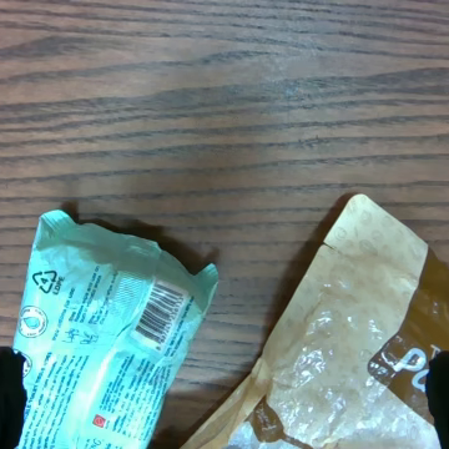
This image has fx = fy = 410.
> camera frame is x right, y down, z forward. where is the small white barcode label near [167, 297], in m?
(-0.028, 0.031, 0.168)
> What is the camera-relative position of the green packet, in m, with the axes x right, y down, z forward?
(-0.049, 0.032, 0.166)
